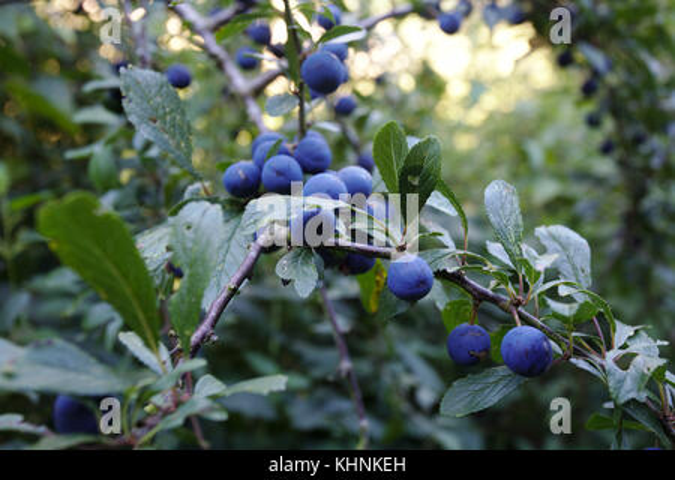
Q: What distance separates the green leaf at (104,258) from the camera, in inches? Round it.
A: 6
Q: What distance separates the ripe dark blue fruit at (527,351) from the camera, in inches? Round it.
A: 7
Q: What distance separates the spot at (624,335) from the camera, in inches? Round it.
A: 7
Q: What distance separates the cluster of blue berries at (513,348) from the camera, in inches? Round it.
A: 7
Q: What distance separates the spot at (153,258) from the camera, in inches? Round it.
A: 7
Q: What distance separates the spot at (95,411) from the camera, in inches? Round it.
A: 6
